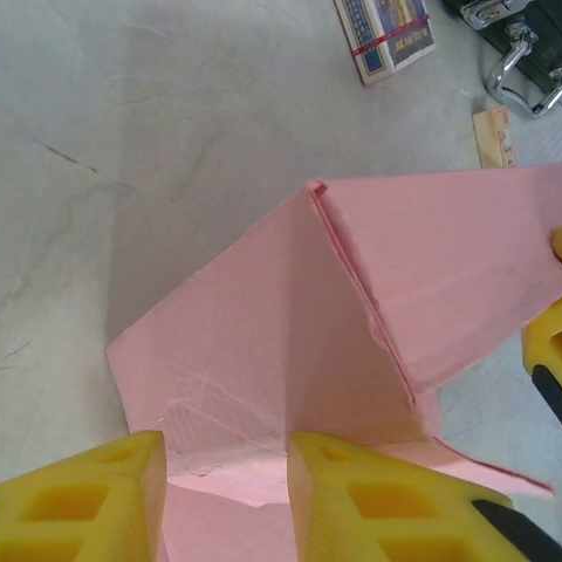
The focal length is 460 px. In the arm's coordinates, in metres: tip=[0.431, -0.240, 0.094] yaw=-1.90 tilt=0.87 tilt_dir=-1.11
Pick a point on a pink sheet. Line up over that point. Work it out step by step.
Pink sheet: at (329, 322)
Going straight down, the gripper lands at: (84, 413)
Offset right in the image ≈ 0.006 m
Offset up in the image ≈ 0.026 m
Image right, in the arm's axes = (cos(yaw), sin(yaw)) = (cos(-1.90), sin(-1.90)) = (-0.323, -0.946)
Image up, in the arm's axes = (-sin(yaw), cos(yaw)) = (0.946, -0.323)
Move = offset right × image right + offset up × image up = 0.006 × (-0.323, -0.946) + 0.026 × (0.946, -0.323) = (0.023, -0.014) m
Goal = tip + move = (0.431, -0.240) + (0.023, -0.014) = (0.454, -0.254) m
Length of the move = √(0.023² + (-0.014)²) = 0.027 m
Lined up to begin with (within 0.02 m)? 0.027 ≥ 0.02, so no
